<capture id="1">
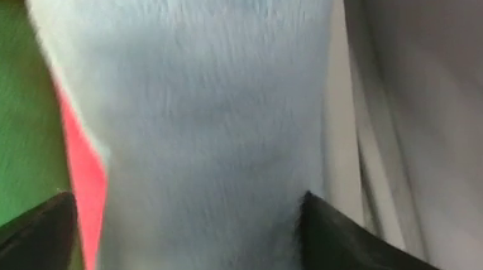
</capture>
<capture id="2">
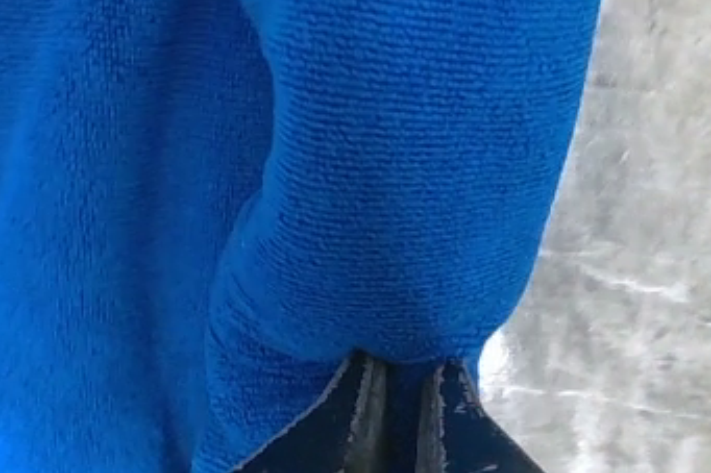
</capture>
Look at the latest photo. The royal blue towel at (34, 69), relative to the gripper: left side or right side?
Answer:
left
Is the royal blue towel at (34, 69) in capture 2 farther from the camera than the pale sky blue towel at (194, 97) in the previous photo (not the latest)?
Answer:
yes
